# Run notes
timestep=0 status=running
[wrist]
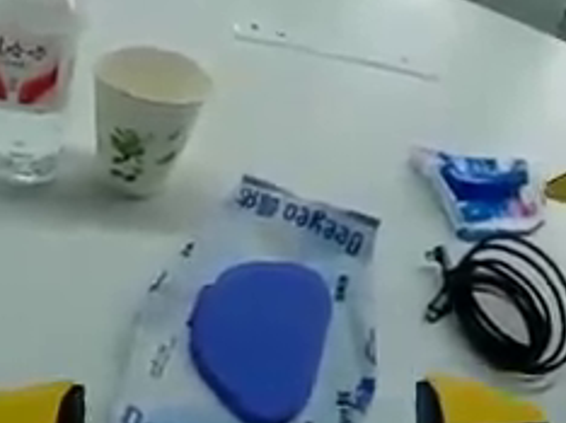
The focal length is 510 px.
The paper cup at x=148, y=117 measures 6.3 cm across.
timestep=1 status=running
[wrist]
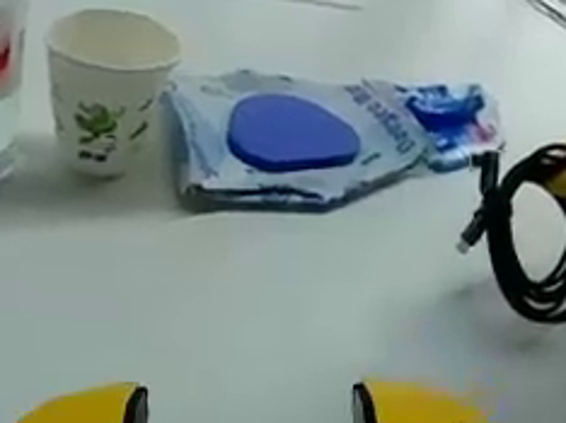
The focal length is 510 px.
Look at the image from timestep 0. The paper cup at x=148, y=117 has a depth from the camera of 28.8 cm.
